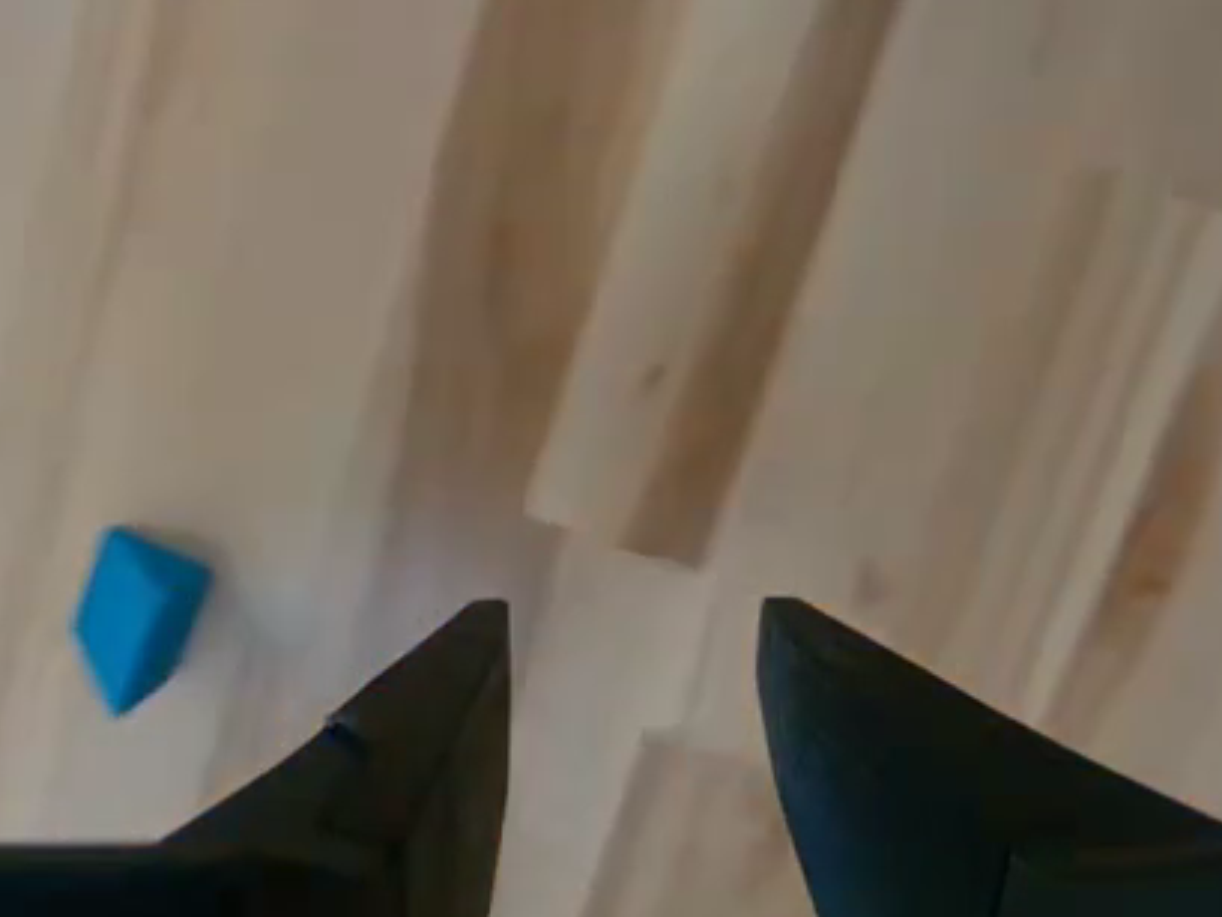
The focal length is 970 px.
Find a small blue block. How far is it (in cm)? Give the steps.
Position in the image: (138, 619)
Edges: (101, 698), (163, 543)
Size in the image = sqrt((163 - 101)^2 + (698 - 543)^2) = 167 px
Real size ≈ 3.8 cm
Distance = focal length * real size / size in the image = 970 * 3.8 / 167 = 22.1 cm
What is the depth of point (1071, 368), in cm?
21.8
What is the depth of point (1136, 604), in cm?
22.5
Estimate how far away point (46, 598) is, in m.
0.239
